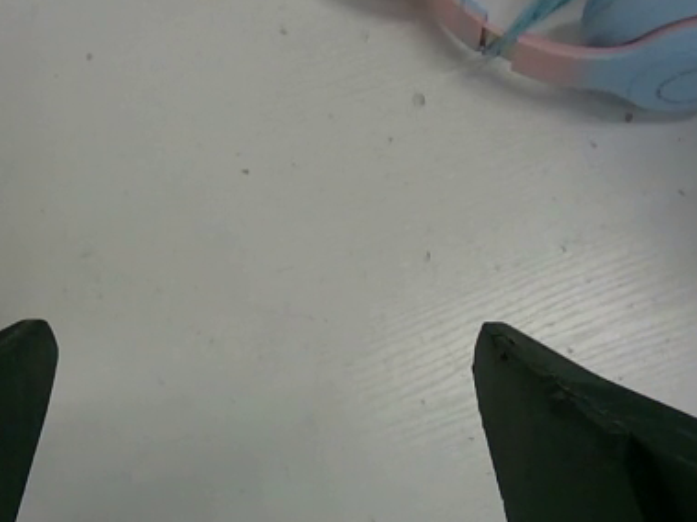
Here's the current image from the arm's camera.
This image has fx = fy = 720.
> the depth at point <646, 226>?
37.0 centimetres
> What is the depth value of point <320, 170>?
36.9 centimetres
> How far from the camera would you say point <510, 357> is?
13.0 centimetres
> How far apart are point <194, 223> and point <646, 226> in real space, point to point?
22.6 centimetres
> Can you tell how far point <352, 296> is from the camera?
35.7 centimetres
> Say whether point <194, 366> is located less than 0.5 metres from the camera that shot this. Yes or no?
yes
